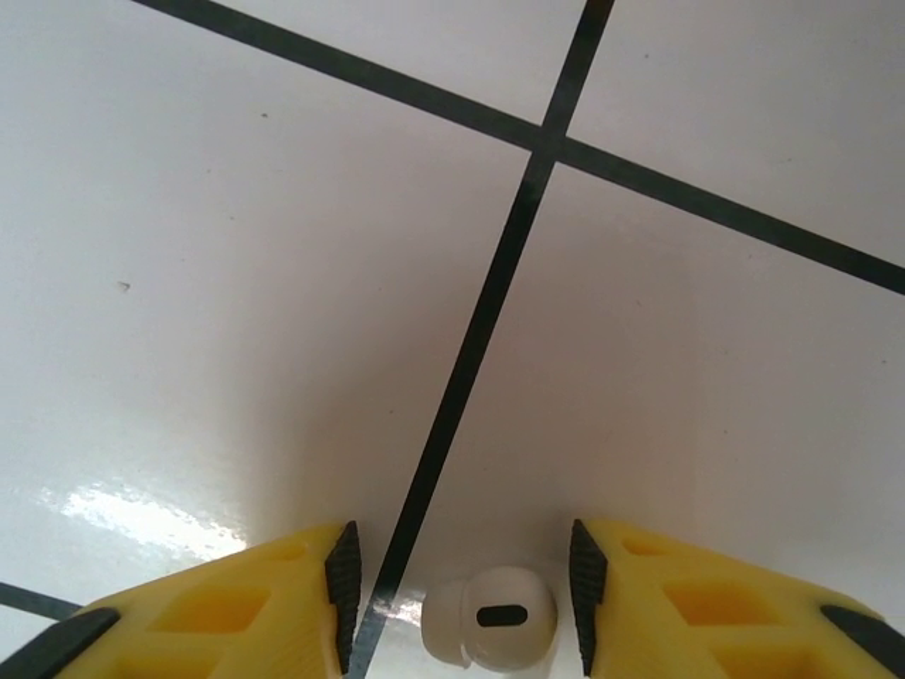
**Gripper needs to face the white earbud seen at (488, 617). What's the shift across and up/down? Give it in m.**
0.004m right, 0.007m down.

